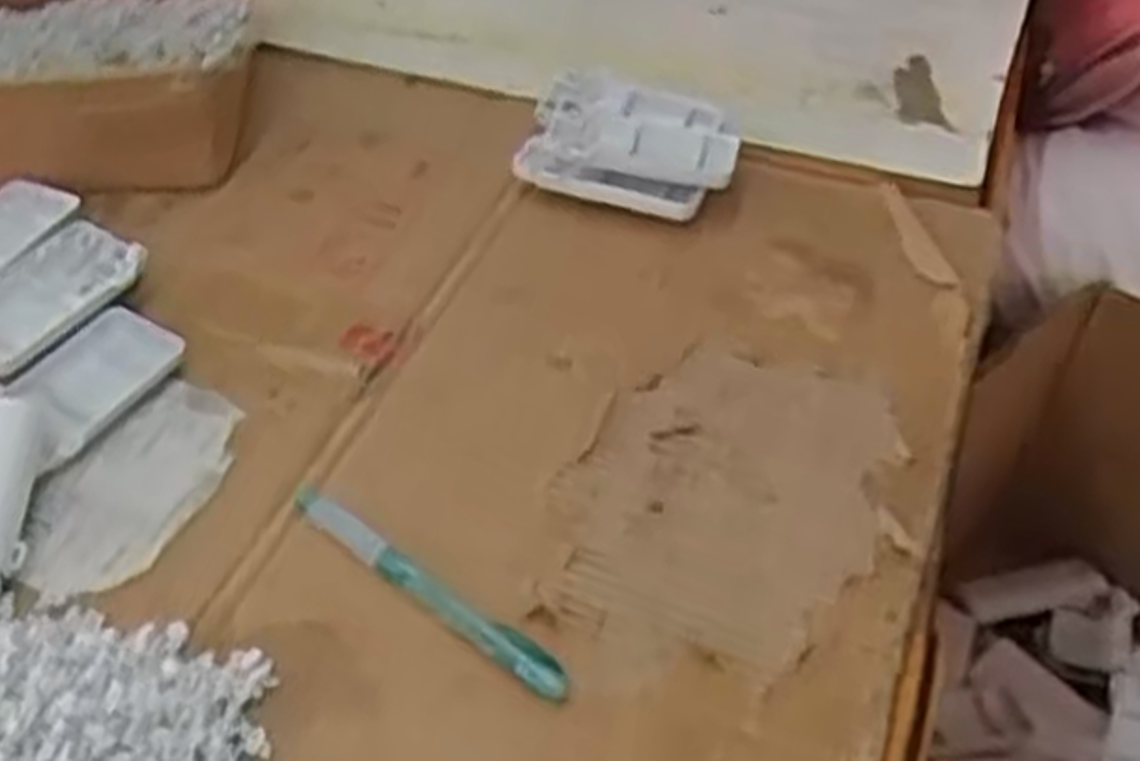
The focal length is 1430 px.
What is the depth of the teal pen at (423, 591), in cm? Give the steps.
Opposite edges: (301, 488), (568, 692)
Real size across the line of sight ≈ 12.4 cm
Apparent size = √((568 − 301)² + (692 − 488)²) = 336 px
Distance = focal length × real size / apparent size = 1430 × 12.4 / 336 = 52.8 cm
